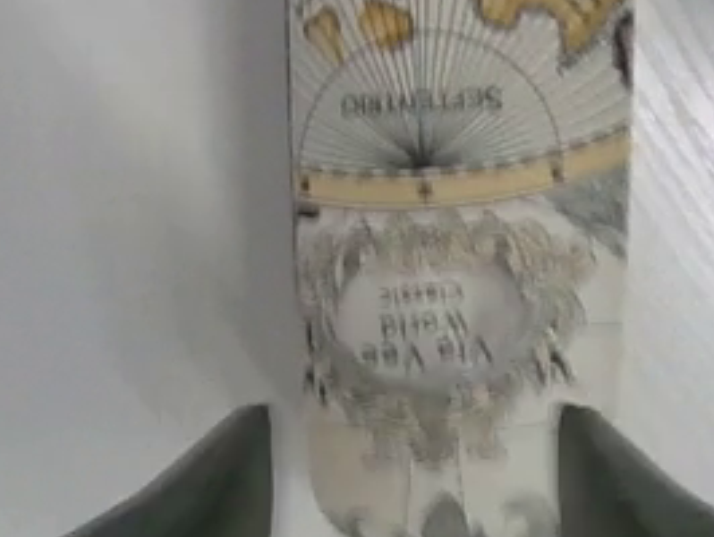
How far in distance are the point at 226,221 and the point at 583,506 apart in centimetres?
11.8

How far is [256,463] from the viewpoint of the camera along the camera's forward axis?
0.433 feet

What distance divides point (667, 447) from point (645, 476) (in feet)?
0.418

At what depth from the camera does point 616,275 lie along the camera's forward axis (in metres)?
0.188

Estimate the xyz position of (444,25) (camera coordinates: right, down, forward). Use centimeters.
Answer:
(1.5, -4.0, 17.4)

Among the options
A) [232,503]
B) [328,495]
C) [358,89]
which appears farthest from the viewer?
[328,495]

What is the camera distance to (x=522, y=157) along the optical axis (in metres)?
0.178

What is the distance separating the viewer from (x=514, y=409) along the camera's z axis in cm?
18.7

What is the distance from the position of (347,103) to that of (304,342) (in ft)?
0.145

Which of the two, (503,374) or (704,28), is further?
(704,28)

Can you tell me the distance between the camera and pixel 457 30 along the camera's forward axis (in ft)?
0.570

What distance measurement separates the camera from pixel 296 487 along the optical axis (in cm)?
23.1

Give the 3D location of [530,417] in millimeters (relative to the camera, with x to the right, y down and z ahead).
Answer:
(32, 27, 188)

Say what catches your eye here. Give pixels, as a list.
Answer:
- world-map glasses case [463,60]

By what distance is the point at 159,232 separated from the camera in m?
0.219

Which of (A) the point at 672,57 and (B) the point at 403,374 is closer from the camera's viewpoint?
(B) the point at 403,374

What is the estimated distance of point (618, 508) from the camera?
0.103 metres

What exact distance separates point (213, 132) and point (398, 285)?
0.058 metres
